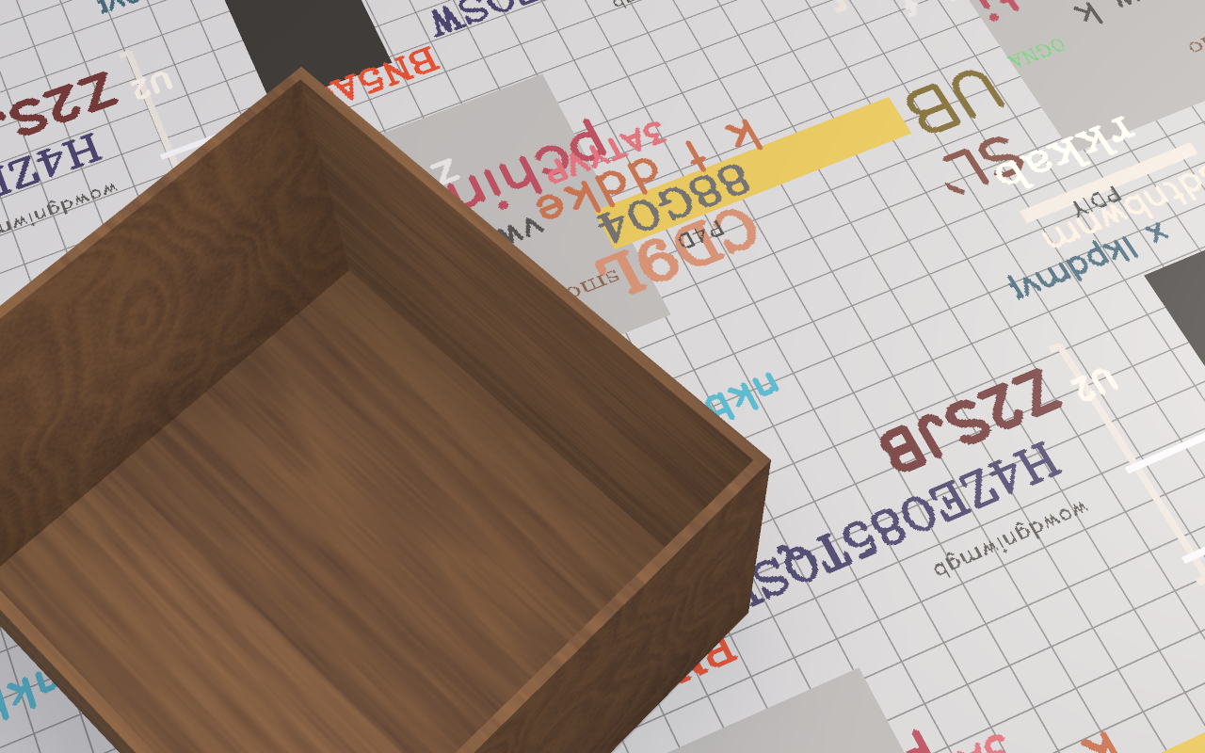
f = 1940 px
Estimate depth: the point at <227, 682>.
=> Estimated at 43.3 centimetres.
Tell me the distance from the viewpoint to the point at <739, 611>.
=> The camera is 43.4 centimetres from the point at <739, 611>.
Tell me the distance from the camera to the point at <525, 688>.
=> I'd say 34.8 centimetres.
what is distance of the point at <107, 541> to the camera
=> It's roughly 44.9 centimetres from the lens.
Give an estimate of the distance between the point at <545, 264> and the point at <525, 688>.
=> Around 16.1 centimetres.
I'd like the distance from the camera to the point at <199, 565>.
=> I'd say 44.6 centimetres.
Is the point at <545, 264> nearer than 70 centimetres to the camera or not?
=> yes
